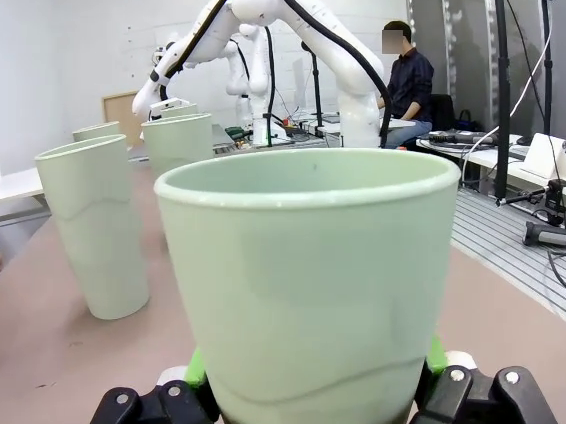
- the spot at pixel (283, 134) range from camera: 88 inches
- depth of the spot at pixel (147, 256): 17 inches
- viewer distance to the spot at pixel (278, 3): 32 inches
